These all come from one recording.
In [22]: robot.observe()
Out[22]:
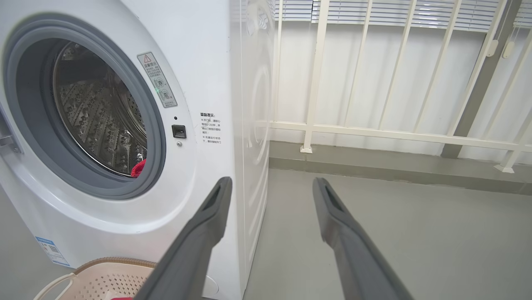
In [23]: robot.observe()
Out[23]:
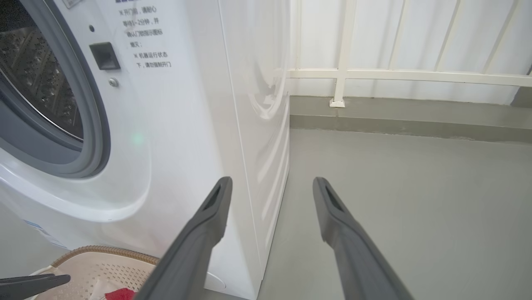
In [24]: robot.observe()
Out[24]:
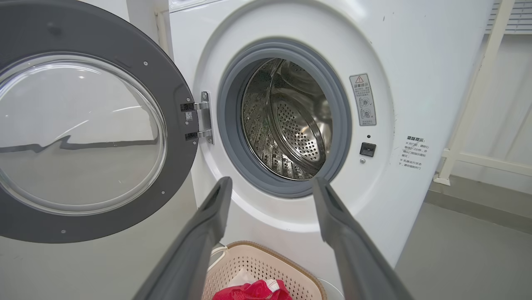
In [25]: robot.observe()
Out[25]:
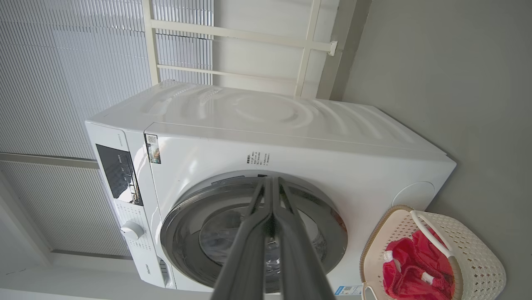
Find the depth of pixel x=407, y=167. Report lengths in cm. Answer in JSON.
{"value_cm": 46.7}
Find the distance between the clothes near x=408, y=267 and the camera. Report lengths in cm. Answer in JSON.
{"value_cm": 43.6}
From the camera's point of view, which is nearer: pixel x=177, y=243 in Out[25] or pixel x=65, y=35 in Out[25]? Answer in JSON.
{"value": "pixel x=177, y=243 in Out[25]"}
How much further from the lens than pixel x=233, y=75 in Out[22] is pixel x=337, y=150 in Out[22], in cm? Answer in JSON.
{"value_cm": 108.8}
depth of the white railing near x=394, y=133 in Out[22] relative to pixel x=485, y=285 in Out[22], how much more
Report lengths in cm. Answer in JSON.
{"value_cm": 59.5}
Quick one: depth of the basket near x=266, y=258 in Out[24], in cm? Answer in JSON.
{"value_cm": 58.0}
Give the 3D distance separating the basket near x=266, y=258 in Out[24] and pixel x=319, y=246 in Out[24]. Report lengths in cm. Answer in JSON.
{"value_cm": 18.4}
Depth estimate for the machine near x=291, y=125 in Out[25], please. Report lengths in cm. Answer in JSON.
{"value_cm": 54.4}
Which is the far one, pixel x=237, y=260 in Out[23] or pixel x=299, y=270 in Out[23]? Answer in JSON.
{"value": "pixel x=299, y=270 in Out[23]"}
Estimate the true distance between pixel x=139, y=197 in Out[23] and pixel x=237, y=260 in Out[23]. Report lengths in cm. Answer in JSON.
{"value_cm": 17.5}
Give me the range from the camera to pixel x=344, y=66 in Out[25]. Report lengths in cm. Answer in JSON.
{"value_cm": 111.7}
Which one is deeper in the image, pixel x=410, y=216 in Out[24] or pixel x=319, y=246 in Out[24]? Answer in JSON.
{"value": "pixel x=319, y=246 in Out[24]"}
